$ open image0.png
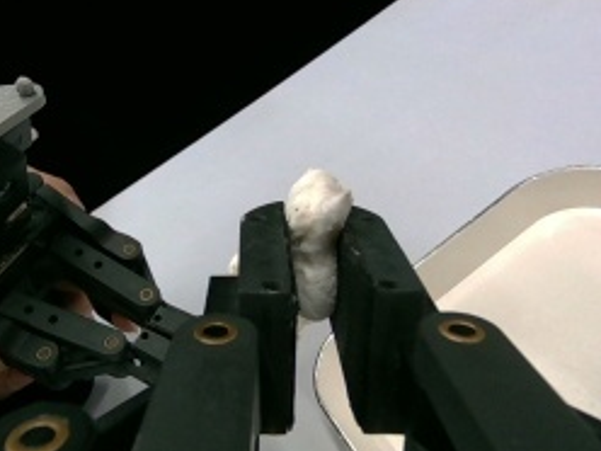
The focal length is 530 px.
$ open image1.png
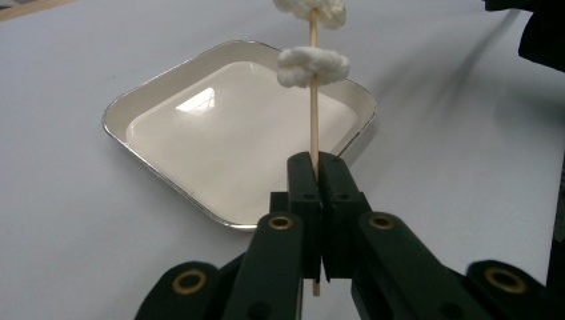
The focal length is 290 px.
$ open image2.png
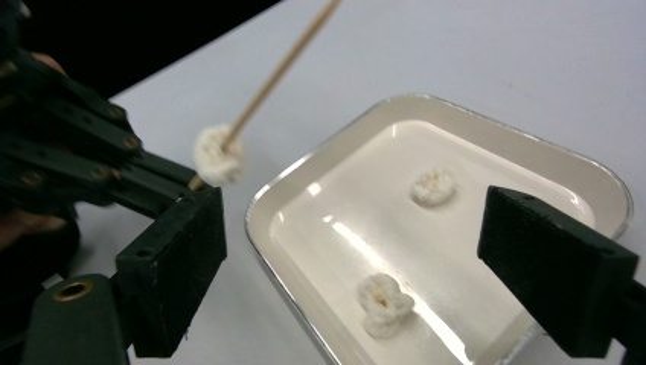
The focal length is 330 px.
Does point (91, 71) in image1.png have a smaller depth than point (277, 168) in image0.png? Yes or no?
Yes.
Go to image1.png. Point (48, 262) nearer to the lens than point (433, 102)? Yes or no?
Yes.
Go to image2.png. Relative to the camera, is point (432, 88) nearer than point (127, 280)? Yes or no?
No.
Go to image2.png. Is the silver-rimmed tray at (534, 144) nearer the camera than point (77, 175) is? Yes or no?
No.
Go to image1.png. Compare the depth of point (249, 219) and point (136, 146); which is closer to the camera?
Point (249, 219).
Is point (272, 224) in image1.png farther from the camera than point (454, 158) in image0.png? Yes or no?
No.
